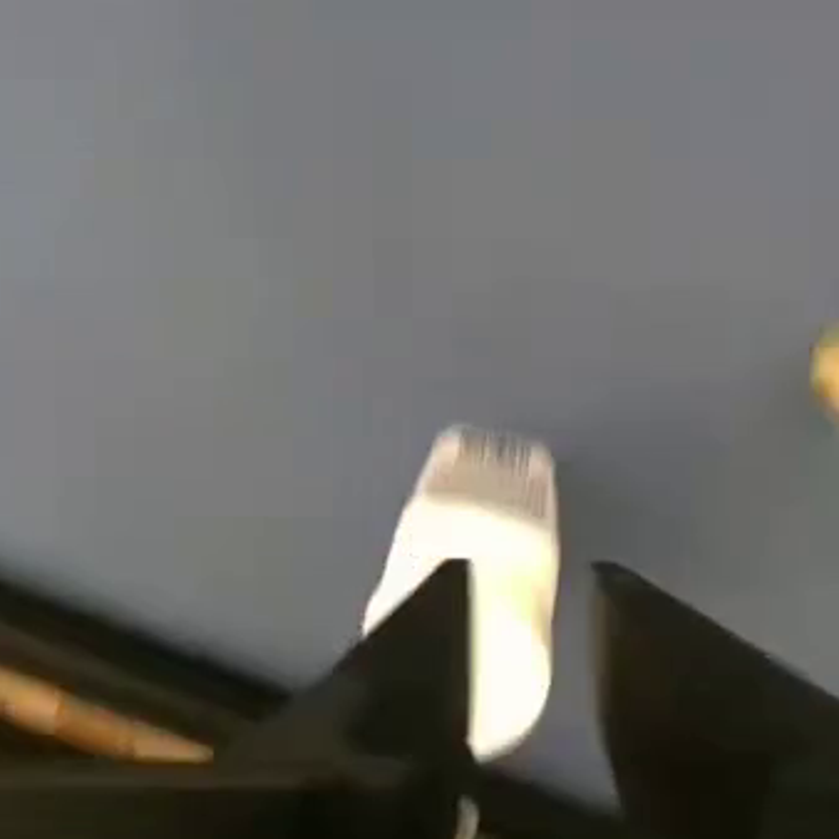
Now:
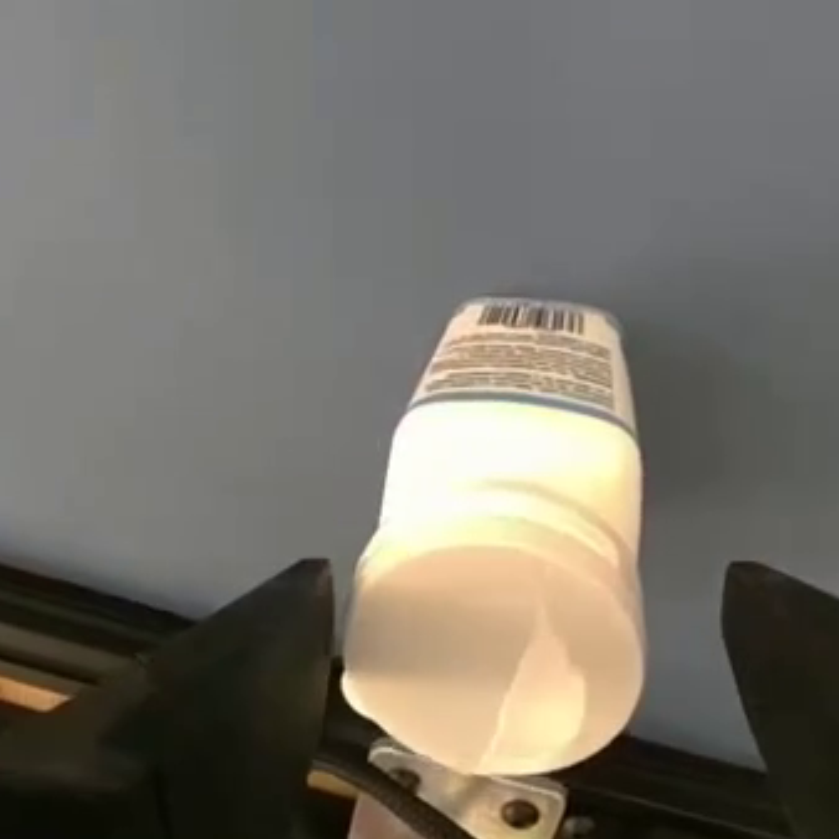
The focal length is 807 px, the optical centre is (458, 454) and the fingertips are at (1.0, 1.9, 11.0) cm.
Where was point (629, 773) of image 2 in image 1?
[518, 800]
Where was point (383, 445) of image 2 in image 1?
[384, 524]
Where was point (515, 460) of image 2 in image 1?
[487, 548]
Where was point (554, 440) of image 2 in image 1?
[511, 538]
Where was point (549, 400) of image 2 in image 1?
[508, 511]
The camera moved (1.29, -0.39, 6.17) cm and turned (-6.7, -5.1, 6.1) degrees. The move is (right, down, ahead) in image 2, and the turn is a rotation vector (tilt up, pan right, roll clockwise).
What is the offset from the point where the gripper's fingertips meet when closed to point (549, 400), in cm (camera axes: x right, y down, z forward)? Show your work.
Same point in image 1: (508, 511)
Lens distortion: small, but the point shifts too little to triangulate reliably
Depth ~ 11.2 cm
Right of the camera = (x - centre x) * depth / focal length = (549 - 458) * 11.2 / 807 = 1.3 cm
Down from the camera = (y - centre y) * depth / focal length = (400 - 454) * 11.2 / 807 = -0.7 cm
From the fingertips = (right, down, depth) - fingertips = (1.3, -0.7, 11.2) - (1.0, 1.9, 11.0) = (0.3, -2.6, 0.2) cm
Between the fingers? no
